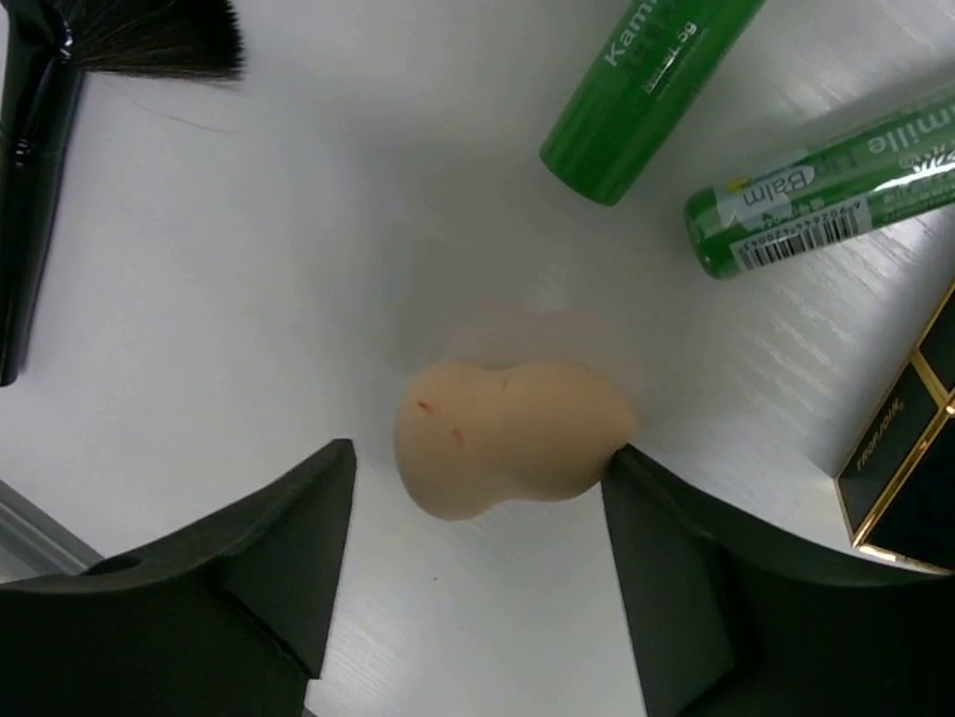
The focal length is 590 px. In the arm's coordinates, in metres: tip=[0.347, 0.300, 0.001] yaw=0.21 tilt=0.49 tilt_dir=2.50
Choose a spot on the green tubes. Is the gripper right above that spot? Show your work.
Green tubes: at (657, 67)
Where the gripper would land: (477, 451)
Error right in the image ≈ 0.033 m
Error up in the image ≈ 0.087 m
Image right, in the arm's axes = (cos(yaw), sin(yaw)) = (cos(0.21), sin(0.21)) = (0.978, 0.208)
Image up, in the arm's axes = (-sin(yaw), cos(yaw)) = (-0.208, 0.978)
Move = error right · image right + error up · image up = 0.033 · (0.978, 0.208) + 0.087 · (-0.208, 0.978) = (0.014, 0.092) m
New position = tip + move = (0.347, 0.300) + (0.014, 0.092) = (0.361, 0.392) m
Length of the move = √(0.014² + 0.092²) = 0.093 m
Lined up (within 0.02 m)? 0.093 ≥ 0.02, so no
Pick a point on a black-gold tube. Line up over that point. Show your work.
Black-gold tube: at (902, 448)
Where the gripper would land: (477, 451)
Error right in the image ≈ 0.088 m
Error up in the image ≈ 0.021 m
Image right, in the arm's axes = (cos(yaw), sin(yaw)) = (cos(0.21), sin(0.21)) = (0.978, 0.208)
Image up, in the arm's axes = (-sin(yaw), cos(yaw)) = (-0.208, 0.978)
Move = error right · image right + error up · image up = 0.088 · (0.978, 0.208) + 0.021 · (-0.208, 0.978) = (0.082, 0.039) m
New position = tip + move = (0.347, 0.300) + (0.082, 0.039) = (0.429, 0.339) m
Length of the move = √(0.082² + 0.039²) = 0.091 m
Lined up already (within 0.02 m)? 0.091 ≥ 0.02, so no
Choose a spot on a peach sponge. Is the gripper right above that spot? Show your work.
Peach sponge: at (508, 433)
Where the gripper would land: (477, 451)
Error right in the image ≈ 0.012 m
Error up in the image ≈ 0.016 m
Image right, in the arm's axes = (cos(yaw), sin(yaw)) = (cos(0.21), sin(0.21)) = (0.978, 0.208)
Image up, in the arm's axes = (-sin(yaw), cos(yaw)) = (-0.208, 0.978)
Move = error right · image right + error up · image up = 0.012 · (0.978, 0.208) + 0.016 · (-0.208, 0.978) = (0.008, 0.018) m
New position = tip + move = (0.347, 0.300) + (0.008, 0.018) = (0.355, 0.318) m
Length of the move = √(0.008² + 0.018²) = 0.01970 m
Lined up (within 0.02 m)? 0.01970 < 0.02, so yes
